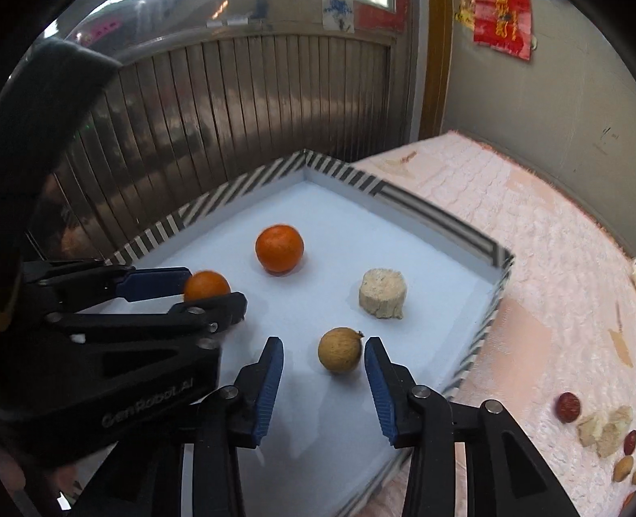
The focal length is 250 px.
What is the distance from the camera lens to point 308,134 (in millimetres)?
404

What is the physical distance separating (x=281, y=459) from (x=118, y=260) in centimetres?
18.4

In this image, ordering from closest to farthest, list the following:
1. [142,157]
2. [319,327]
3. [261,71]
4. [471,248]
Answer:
[319,327], [471,248], [142,157], [261,71]

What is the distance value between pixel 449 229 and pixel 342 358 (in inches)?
5.24

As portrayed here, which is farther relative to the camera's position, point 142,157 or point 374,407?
point 142,157

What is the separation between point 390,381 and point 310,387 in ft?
0.181

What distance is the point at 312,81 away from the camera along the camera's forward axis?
340 millimetres

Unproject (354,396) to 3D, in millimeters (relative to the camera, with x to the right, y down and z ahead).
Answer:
(20, 72, 116)

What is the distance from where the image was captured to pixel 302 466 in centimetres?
9.0

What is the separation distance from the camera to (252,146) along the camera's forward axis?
1.129 feet

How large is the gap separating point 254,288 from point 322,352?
0.244 feet

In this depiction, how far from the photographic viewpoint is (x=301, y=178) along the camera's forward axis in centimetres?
26.4

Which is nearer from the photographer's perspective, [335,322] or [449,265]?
[335,322]

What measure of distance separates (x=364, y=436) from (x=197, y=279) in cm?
12.6

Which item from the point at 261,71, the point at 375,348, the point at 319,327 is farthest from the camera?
the point at 261,71

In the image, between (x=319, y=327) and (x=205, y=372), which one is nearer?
(x=205, y=372)

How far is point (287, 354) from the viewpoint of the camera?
0.134 metres

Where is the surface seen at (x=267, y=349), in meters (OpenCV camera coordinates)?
(-0.022, 0.038, 0.100)

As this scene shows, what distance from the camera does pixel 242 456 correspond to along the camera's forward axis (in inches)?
3.63

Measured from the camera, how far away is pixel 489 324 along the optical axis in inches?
4.14

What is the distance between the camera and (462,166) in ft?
1.072

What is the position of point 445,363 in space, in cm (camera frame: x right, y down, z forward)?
(7.6, 6.1, 12.4)

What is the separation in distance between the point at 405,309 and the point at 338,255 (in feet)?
0.213
